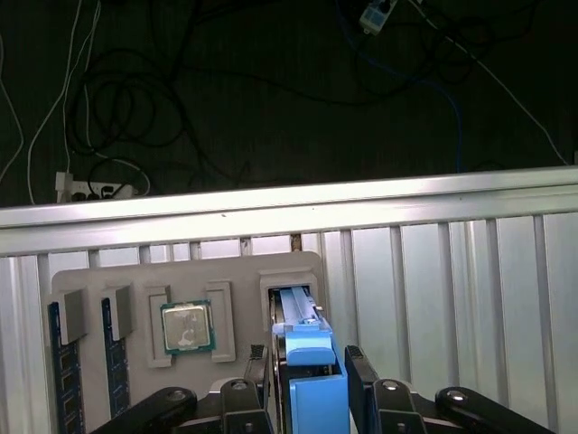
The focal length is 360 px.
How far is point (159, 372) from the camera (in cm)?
27.2
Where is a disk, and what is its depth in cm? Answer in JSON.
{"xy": [307, 347], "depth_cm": 13.2}
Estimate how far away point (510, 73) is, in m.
1.143
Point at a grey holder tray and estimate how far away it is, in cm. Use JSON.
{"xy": [181, 281], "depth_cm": 27.2}
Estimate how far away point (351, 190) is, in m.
0.285
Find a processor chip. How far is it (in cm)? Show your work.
Pixel: (187, 326)
Endpoints: (185, 303), (190, 351)
Size in pixels = sqrt((190 - 185)**2 + (351 - 303)**2) = 48 px
Physical size ~ 3.6 cm
Distance = focal length * physical size / size in pixels = 360 * 3.6 / 48 = 27.0 cm
